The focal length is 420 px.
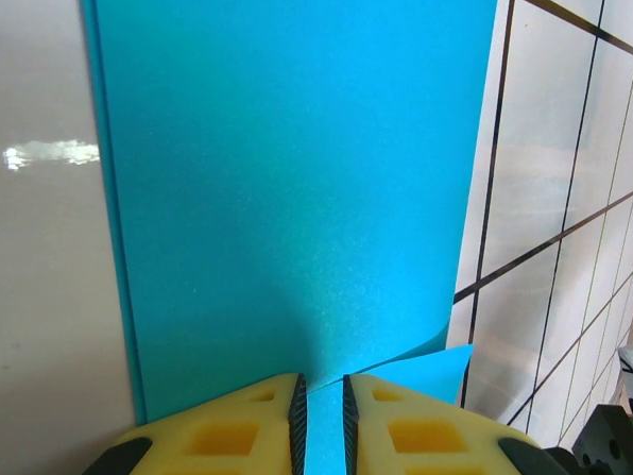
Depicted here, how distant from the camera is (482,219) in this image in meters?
0.149

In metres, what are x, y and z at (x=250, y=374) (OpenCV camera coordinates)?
(-0.013, 0.028, 0.084)

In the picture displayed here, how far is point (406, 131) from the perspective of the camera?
10.5 cm

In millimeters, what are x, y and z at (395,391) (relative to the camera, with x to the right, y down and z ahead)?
(15, 29, 80)

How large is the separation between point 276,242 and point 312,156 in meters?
0.019

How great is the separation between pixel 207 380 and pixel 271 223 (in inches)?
1.24

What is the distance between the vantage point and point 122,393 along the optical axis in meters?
0.066

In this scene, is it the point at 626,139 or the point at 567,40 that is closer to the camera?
the point at 567,40

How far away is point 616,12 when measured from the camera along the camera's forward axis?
21.0 cm

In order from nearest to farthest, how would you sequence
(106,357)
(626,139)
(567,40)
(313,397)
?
(106,357) < (313,397) < (567,40) < (626,139)

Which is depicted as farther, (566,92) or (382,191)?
(566,92)

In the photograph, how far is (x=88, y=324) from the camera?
0.060m

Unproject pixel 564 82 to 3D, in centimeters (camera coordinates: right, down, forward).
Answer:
(10.7, -6.7, 17.9)

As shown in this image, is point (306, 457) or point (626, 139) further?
point (626, 139)

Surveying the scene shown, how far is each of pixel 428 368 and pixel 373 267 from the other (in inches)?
1.86

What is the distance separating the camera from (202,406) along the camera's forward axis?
0.074 metres

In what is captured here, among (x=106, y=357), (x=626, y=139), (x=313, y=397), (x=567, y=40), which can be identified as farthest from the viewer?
(x=626, y=139)

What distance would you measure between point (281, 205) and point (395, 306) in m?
0.053

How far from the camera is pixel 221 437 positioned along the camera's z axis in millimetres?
70

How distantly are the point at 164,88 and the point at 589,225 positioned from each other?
287mm

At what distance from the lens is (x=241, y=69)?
0.069m

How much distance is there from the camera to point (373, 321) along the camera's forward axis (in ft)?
0.365

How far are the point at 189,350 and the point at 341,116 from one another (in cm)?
5.5
